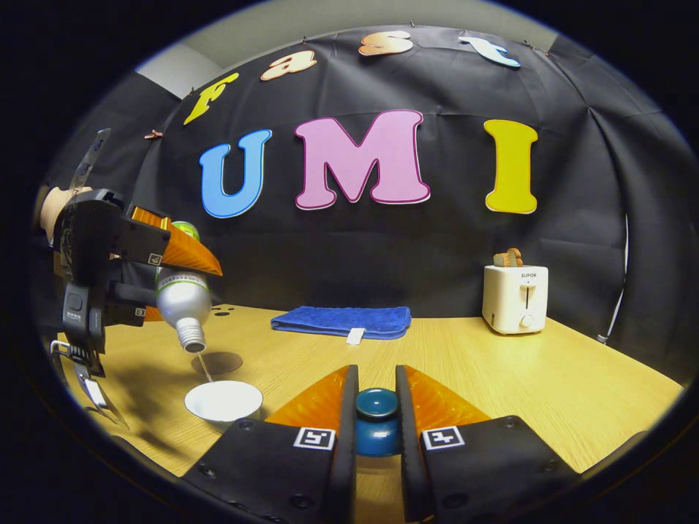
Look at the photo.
what depth is the folded towel at (x=342, y=321) at
(in centimeters) A rough figure will do. Digits only. -> 60
Guess how far the coaster at (x=218, y=362) is from the lens. (in centimeters) A rough figure will do. Digits only. -> 36
Is the spot at (x=462, y=191) less than 100 cm away from where the picture was taken? Answer yes or no. -> Yes.
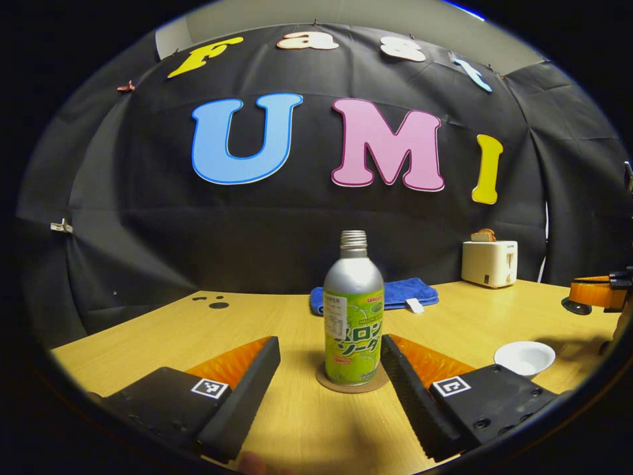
what depth is the bottle at (x=353, y=316) at
(in centimeters) A rough figure will do. Digits only. -> 15
Guess how far the spot at (x=403, y=326) is from the lens. (in centimeters) A rough figure will do. Digits only. -> 30
Is the spot at (x=334, y=258) less than 20 cm away from where the picture was taken? Answer yes or no. -> No.
